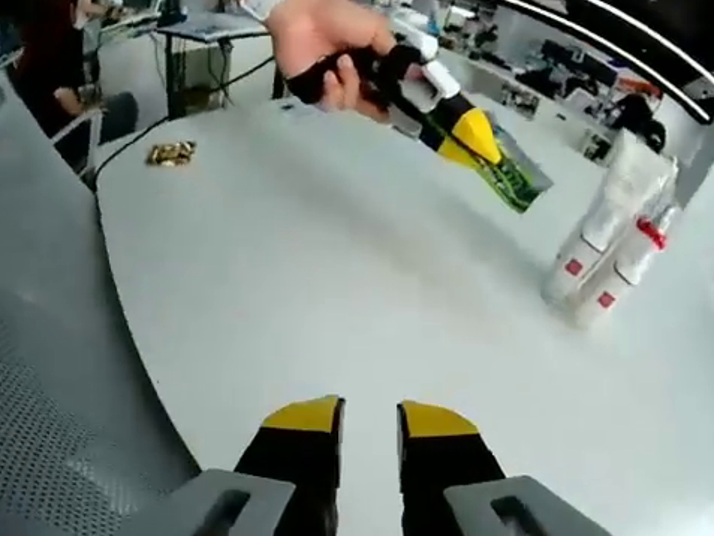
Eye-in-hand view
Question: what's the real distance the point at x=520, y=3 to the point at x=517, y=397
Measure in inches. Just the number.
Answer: 233.1

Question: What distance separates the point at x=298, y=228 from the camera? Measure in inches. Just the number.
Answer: 11.1

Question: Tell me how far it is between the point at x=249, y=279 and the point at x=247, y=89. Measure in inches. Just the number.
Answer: 73.4

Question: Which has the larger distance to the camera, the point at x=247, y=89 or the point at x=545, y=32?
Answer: point at x=545, y=32

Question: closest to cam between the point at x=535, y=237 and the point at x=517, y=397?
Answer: point at x=517, y=397

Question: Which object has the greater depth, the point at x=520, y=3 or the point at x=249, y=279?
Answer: point at x=520, y=3

